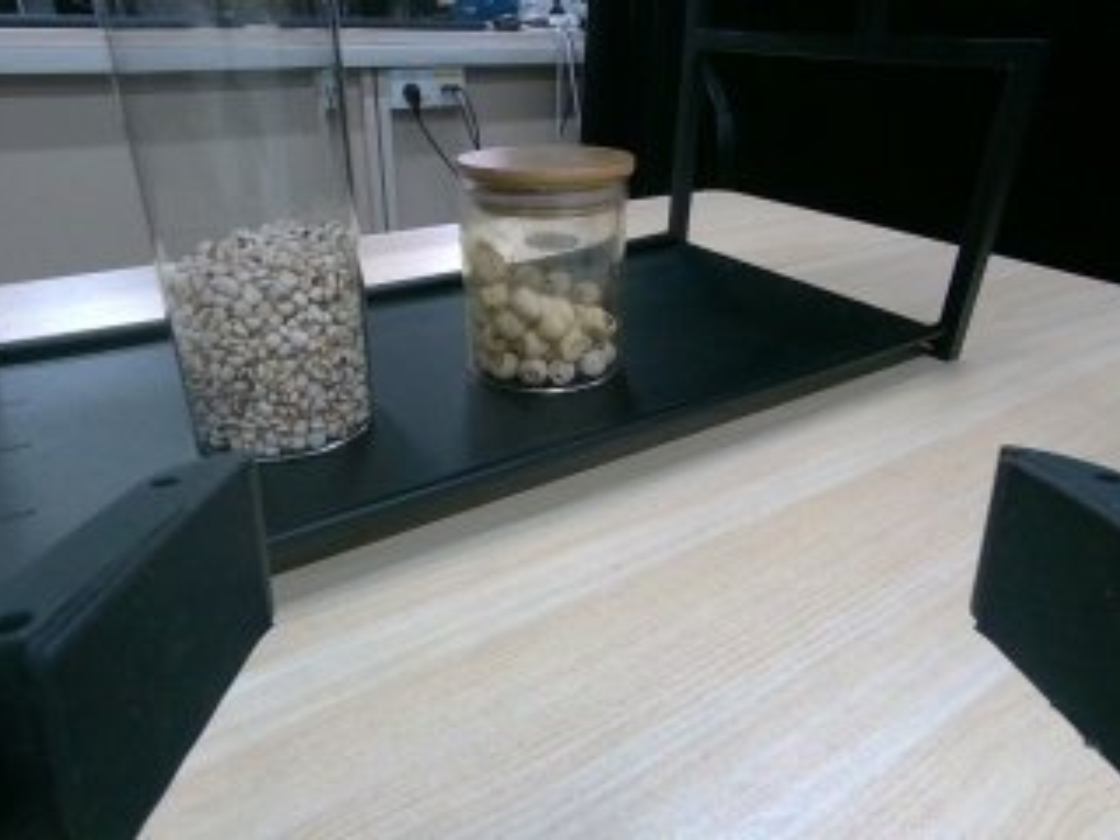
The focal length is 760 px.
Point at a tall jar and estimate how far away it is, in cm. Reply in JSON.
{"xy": [229, 71], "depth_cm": 21.5}
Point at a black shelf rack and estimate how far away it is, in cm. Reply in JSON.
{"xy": [747, 341], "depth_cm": 38.7}
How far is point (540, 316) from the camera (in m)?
0.315
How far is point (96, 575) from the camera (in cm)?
6.4
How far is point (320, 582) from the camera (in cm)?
22.8
